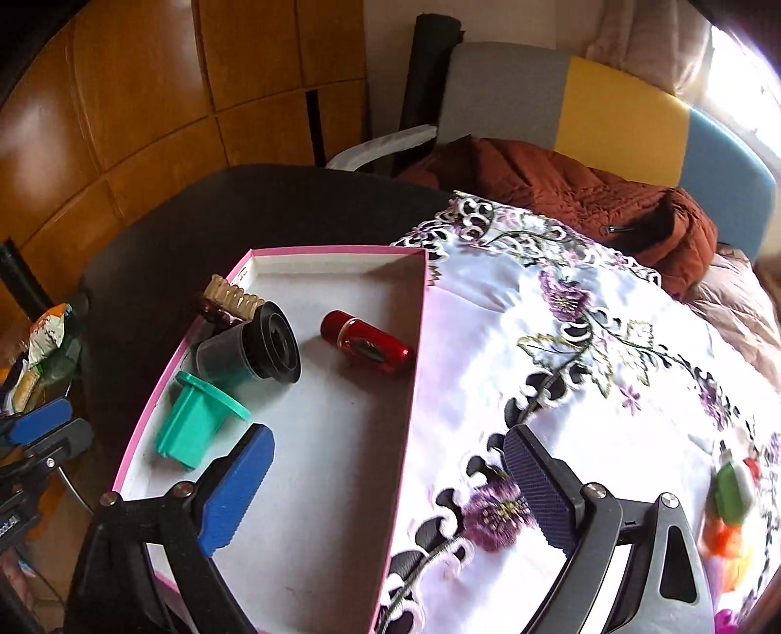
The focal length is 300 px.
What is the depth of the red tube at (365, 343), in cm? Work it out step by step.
Real span ≈ 2.3 cm
Opposite edges: (358, 357), (374, 327)
Span in pixels = √((374 - 358)² + (357 - 327)²) = 34 px
Depth = focal length × real span / span in pixels = 300 × 2.3 / 34 = 20.3 cm
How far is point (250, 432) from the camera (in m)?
0.102
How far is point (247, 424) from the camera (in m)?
0.188
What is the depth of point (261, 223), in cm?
38.2
